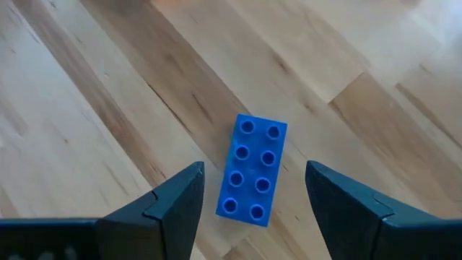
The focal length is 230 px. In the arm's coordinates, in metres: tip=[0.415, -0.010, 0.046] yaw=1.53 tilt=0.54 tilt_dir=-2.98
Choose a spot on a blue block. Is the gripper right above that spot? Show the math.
Blue block: at (252, 170)
Going straight down, the gripper lands at: (260, 170)
Offset right in the picture ≈ -0.005 m
Offset up in the picture ≈ 0.000 m
Picture right, in the arm's axes = (cos(yaw), sin(yaw)) = (cos(1.53), sin(1.53)) = (0.041, 0.999)
Picture up, in the arm's axes = (-sin(yaw), cos(yaw)) = (-0.999, 0.041)
Move = offset right × picture right + offset up × picture up = -0.005 × (0.041, 0.999) + 0.000 × (-0.999, 0.041) = (0.000, -0.005) m
New position = tip + move = (0.415, -0.010) + (0.000, -0.005) = (0.415, -0.015) m
Length of the move = √(0.000² + (-0.005)²) = 0.005 m
Lined up (within 0.02 m)? 0.005 < 0.02, so yes
